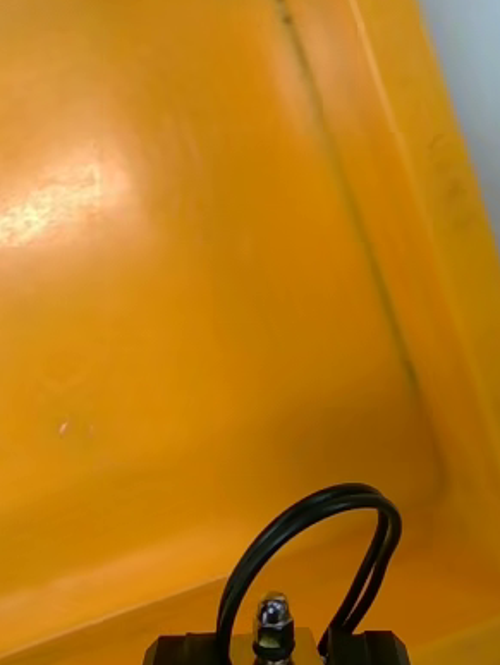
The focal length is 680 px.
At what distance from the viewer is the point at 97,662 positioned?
0.238 meters

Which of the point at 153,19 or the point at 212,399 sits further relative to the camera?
the point at 212,399

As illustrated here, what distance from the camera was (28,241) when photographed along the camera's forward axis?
22.6 centimetres

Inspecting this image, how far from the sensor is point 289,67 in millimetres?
216

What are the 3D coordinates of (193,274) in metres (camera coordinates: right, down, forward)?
(-0.019, -0.020, 0.228)

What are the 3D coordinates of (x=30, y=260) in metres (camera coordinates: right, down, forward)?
(-0.073, -0.024, 0.227)

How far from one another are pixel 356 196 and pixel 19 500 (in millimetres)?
158

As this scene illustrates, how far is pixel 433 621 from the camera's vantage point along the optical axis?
0.628 ft

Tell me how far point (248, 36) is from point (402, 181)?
86 mm

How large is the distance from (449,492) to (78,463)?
0.132 metres

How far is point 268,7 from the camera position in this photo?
0.212 meters

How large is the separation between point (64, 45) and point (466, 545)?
0.678 ft

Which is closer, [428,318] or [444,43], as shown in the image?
[428,318]

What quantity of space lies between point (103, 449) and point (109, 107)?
4.54 inches

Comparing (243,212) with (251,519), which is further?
(251,519)

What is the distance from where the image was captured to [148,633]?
24.2 cm

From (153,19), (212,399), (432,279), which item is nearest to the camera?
(432,279)

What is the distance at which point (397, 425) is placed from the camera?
9.39 inches

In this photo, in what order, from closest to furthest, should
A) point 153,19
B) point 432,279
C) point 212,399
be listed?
1. point 432,279
2. point 153,19
3. point 212,399

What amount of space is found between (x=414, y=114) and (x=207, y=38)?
89mm

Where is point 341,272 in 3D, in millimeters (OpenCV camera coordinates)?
(31, -20, 229)

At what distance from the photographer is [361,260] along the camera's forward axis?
0.747 ft

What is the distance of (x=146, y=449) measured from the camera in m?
0.240
